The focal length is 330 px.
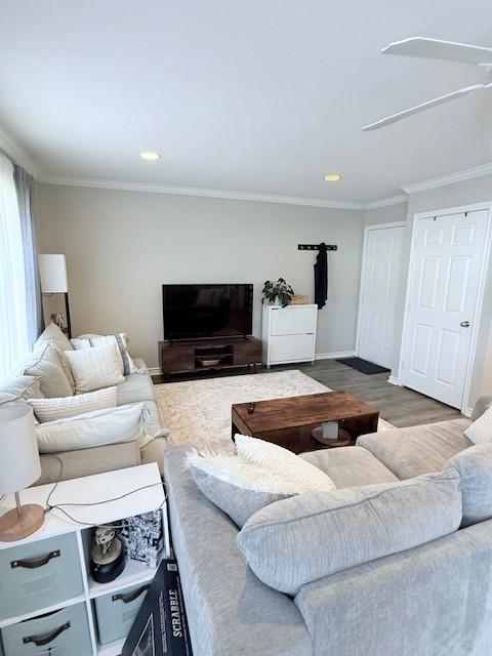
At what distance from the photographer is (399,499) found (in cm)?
95

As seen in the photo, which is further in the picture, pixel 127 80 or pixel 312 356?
pixel 312 356

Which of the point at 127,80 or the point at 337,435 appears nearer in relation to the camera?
the point at 127,80

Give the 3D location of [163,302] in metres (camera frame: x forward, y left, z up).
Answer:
(4.32, 1.07, 0.33)

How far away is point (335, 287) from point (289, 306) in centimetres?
105

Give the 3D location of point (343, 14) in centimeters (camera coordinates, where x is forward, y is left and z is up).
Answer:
(129, -38, 122)

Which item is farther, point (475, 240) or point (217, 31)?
point (475, 240)

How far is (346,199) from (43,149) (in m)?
3.77

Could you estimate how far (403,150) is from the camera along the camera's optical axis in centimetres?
275

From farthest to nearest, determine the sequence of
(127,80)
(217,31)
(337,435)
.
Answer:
1. (337,435)
2. (127,80)
3. (217,31)

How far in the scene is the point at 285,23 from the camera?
4.41 feet

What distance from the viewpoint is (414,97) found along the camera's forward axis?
6.28 ft

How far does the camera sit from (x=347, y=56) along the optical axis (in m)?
1.55

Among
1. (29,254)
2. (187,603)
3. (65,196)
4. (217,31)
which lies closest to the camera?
(187,603)

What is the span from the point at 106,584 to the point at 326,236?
16.0ft

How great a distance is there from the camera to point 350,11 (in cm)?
128

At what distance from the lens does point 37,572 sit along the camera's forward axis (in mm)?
1107

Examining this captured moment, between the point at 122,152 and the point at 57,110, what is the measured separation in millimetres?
779

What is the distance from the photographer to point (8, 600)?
3.59ft

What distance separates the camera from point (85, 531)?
123cm

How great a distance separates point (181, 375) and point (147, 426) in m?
2.31

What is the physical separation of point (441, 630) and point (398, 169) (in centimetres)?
352

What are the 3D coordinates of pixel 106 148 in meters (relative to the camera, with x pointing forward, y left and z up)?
(2.83, 1.19, 1.53)
